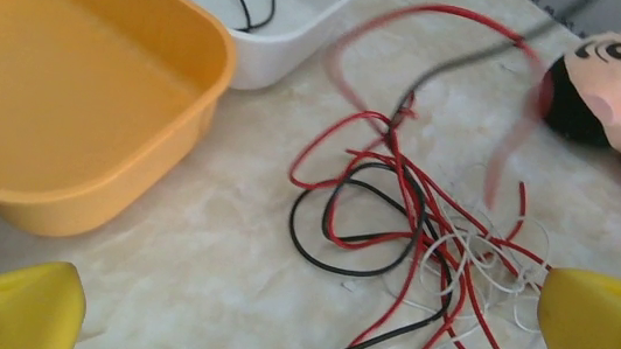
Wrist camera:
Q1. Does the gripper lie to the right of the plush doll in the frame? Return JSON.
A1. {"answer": false}

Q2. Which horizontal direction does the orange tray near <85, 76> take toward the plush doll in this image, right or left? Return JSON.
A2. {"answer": "right"}

